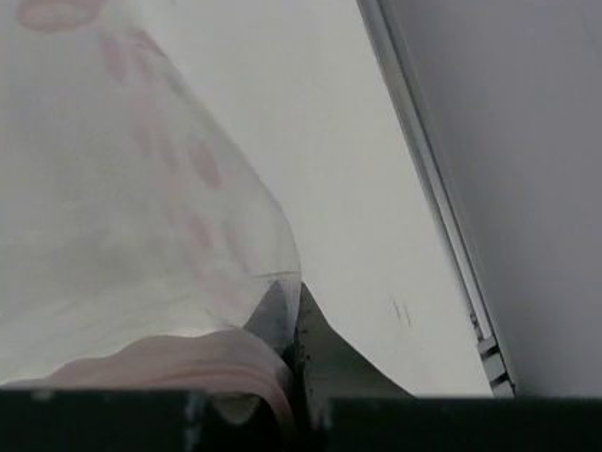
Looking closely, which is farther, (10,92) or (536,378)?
(536,378)

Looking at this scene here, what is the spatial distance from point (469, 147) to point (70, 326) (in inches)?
15.44

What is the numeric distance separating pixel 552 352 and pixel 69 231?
458 mm

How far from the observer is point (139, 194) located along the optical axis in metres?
0.422

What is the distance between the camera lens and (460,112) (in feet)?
1.770

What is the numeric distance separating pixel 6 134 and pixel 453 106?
39.5 cm

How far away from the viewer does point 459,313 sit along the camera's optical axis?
1.787ft

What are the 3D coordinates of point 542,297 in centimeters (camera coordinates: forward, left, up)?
(53.0, -23.1, -6.8)

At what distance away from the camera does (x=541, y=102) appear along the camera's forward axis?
46.3 cm

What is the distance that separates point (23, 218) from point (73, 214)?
0.113ft

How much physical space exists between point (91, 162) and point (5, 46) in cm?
10.5

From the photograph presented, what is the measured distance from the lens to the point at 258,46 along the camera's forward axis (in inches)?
19.84

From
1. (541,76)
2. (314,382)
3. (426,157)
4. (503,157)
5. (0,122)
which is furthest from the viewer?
(426,157)

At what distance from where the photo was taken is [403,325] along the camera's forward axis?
0.515 m

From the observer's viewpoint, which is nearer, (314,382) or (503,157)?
(314,382)

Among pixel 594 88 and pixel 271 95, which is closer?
pixel 594 88

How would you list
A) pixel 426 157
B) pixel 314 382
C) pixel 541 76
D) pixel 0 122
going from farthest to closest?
pixel 426 157 → pixel 541 76 → pixel 0 122 → pixel 314 382

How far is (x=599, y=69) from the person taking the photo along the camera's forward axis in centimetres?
41.2

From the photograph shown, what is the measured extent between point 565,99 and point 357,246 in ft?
0.678

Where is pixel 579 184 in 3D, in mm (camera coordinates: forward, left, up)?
(458, -229, 35)

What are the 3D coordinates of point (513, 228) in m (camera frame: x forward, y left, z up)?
(0.532, -0.203, -0.002)

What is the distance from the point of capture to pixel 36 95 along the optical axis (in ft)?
1.345

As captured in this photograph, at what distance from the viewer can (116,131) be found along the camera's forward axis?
42.7 centimetres
